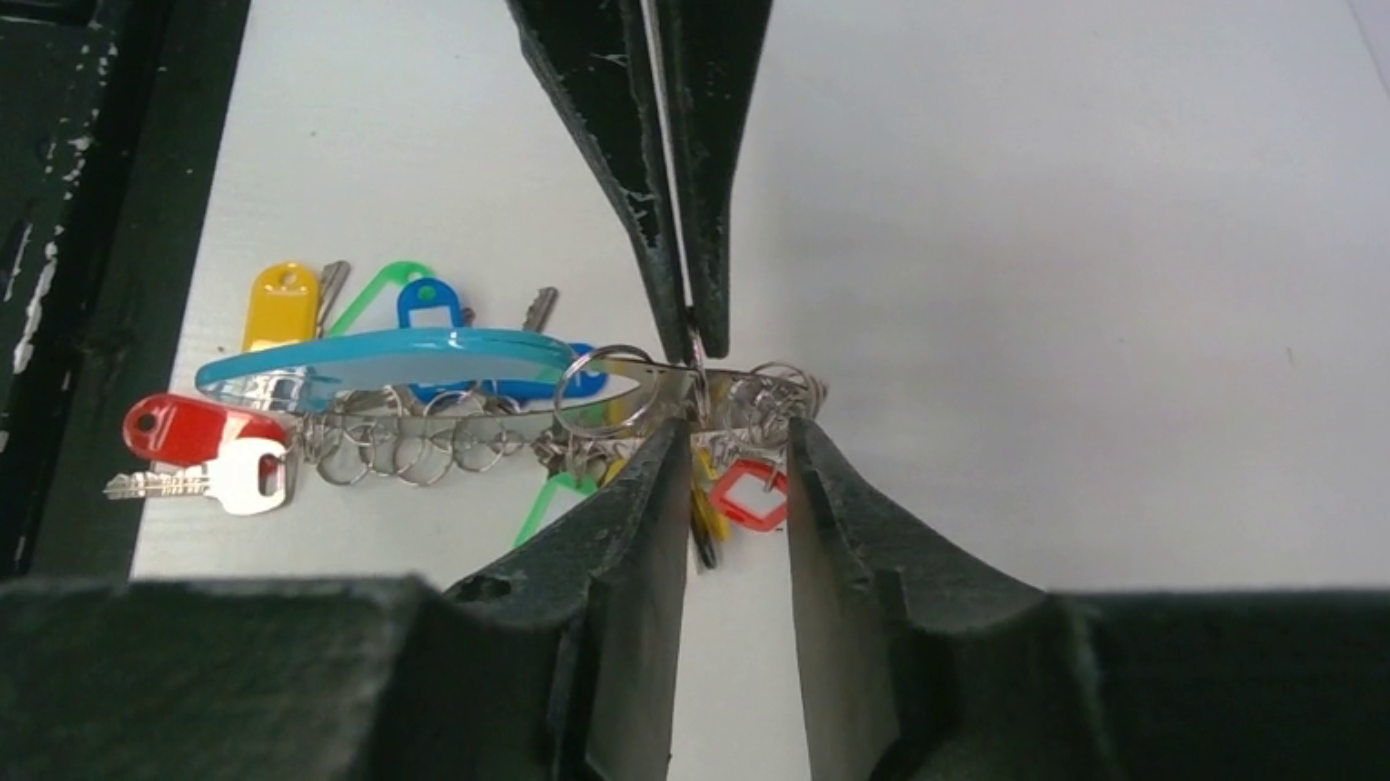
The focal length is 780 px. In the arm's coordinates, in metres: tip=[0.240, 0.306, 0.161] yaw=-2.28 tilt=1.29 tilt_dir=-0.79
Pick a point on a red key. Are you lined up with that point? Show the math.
Red key: at (180, 427)
Spot straight below the gripper: (629, 548)
Gap right in the picture ≈ -0.153 m
Gap up in the picture ≈ 0.033 m
Picture right, in the arm's axes = (cos(yaw), sin(yaw)) = (cos(-2.28), sin(-2.28)) = (-0.651, -0.759)
Picture up, in the arm's axes = (-sin(yaw), cos(yaw)) = (0.759, -0.651)
Move = gap right × picture right + gap up × picture up = -0.153 × (-0.651, -0.759) + 0.033 × (0.759, -0.651) = (0.125, 0.095) m
New position = tip + move = (0.240, 0.306) + (0.125, 0.095) = (0.365, 0.401) m
Distance to move = √(0.125² + 0.095²) = 0.157 m
Lined up (within 0.02 m)? 0.157 ≥ 0.02, so no
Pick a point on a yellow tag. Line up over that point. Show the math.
Yellow tag: at (282, 300)
Spot straight below the gripper: (629, 548)
Gap right in the picture ≈ -0.133 m
Gap up in the picture ≈ 0.084 m
Picture right, in the arm's axes = (cos(yaw), sin(yaw)) = (cos(-2.28), sin(-2.28)) = (-0.651, -0.759)
Picture up, in the arm's axes = (-sin(yaw), cos(yaw)) = (0.759, -0.651)
Move = gap right × picture right + gap up × picture up = -0.133 × (-0.651, -0.759) + 0.084 × (0.759, -0.651) = (0.150, 0.046) m
New position = tip + move = (0.240, 0.306) + (0.150, 0.046) = (0.390, 0.352) m
Distance to move = √(0.150² + 0.046²) = 0.157 m
Already lined up (within 0.02 m)? 0.157 ≥ 0.02, so no
